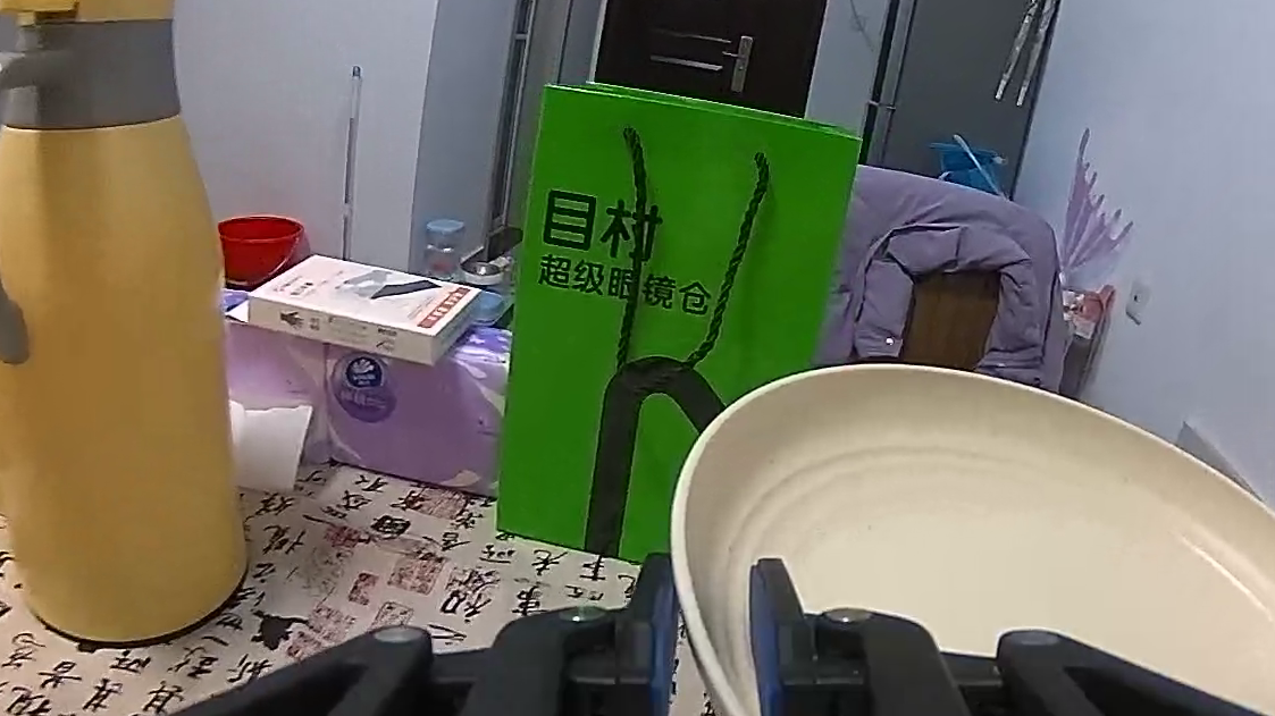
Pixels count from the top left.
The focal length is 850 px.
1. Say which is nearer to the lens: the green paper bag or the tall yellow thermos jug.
the tall yellow thermos jug
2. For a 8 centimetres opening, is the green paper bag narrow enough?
no
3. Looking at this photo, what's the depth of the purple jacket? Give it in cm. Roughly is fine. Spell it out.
one hundred sixteen centimetres
